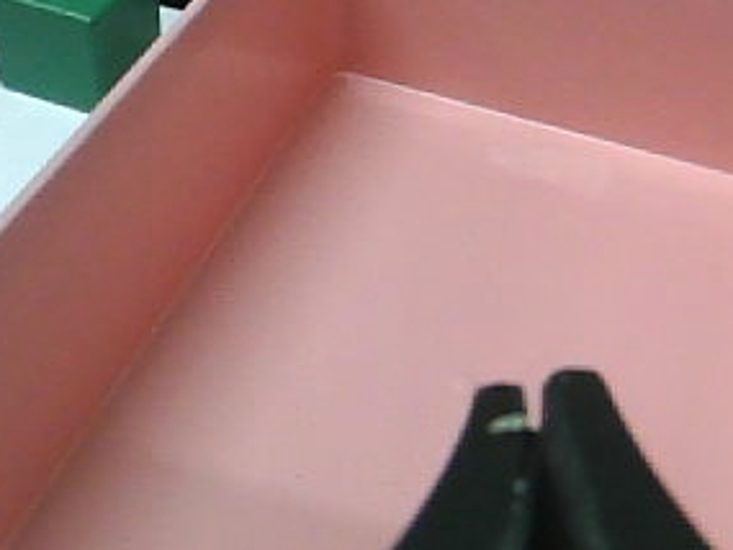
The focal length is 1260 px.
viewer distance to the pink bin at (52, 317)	38.7 cm
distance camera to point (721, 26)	47.8 cm
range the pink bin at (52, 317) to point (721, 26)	26.8 cm
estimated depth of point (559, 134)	53.8 cm
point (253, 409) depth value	43.2 cm
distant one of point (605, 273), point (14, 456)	point (605, 273)
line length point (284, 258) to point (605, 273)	12.1 cm
